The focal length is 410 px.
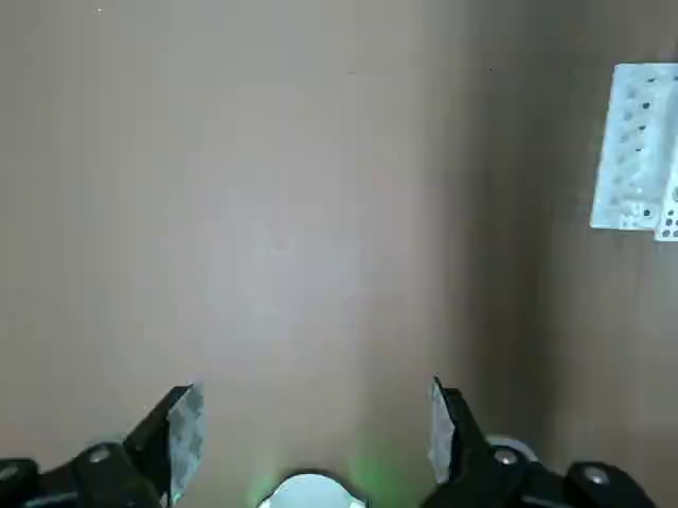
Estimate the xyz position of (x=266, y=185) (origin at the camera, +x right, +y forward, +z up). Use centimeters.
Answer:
(-10.9, 60.5, 10.9)

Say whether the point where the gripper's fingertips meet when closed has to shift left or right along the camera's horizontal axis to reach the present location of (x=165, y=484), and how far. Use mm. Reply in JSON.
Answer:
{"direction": "left", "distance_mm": 41}

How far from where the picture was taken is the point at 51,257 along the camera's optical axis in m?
0.646

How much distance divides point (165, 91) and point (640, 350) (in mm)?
812

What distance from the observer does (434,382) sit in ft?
2.143

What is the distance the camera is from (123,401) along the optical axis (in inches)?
27.50

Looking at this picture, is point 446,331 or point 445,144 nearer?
point 445,144

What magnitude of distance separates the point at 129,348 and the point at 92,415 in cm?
15.2

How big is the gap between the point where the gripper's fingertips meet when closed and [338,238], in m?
0.469

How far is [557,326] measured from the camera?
631 mm

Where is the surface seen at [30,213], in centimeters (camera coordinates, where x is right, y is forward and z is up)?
(-48.1, 63.0, 7.2)

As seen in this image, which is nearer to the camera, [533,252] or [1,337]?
[533,252]

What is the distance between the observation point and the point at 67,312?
666 mm

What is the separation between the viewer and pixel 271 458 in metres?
0.710

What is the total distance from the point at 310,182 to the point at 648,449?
0.697 metres

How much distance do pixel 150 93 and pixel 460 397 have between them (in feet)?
2.025

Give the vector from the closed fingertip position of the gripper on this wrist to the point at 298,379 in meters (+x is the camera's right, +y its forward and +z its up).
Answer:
(-0.062, 0.517, -0.146)

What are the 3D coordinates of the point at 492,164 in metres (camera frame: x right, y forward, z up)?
(0.215, 0.583, 0.136)

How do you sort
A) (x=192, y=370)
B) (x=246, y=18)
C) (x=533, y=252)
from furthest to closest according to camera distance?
(x=192, y=370)
(x=533, y=252)
(x=246, y=18)

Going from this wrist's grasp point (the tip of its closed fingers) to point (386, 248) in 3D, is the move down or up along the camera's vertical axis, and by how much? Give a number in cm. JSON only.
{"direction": "up", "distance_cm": 6.8}

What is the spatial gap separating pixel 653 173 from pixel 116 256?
0.788 metres

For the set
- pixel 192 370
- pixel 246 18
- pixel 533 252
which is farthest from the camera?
pixel 192 370

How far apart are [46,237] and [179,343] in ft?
0.867

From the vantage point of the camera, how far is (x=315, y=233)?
2.026 feet

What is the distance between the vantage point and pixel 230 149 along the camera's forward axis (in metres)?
0.596

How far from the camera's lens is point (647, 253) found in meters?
0.599

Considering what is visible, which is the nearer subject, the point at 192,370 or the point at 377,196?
the point at 377,196
